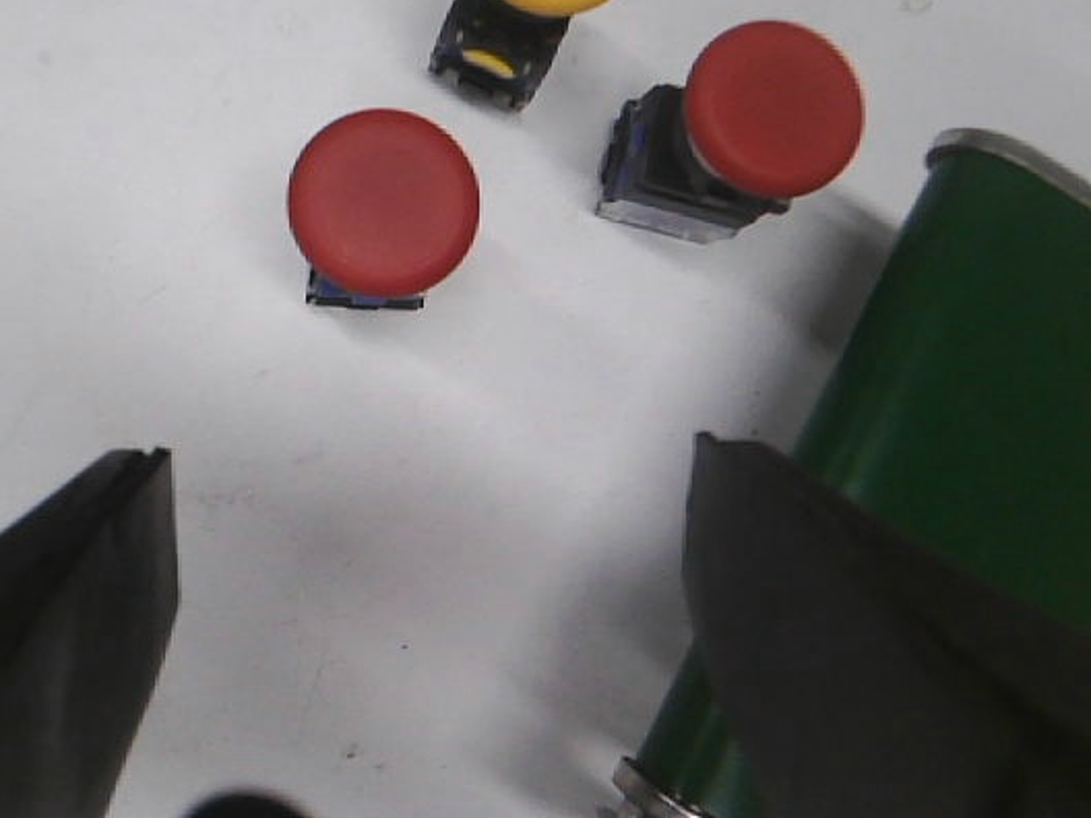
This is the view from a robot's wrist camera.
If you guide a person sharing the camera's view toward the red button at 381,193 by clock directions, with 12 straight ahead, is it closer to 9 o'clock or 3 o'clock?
9 o'clock
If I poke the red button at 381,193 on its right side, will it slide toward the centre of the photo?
no
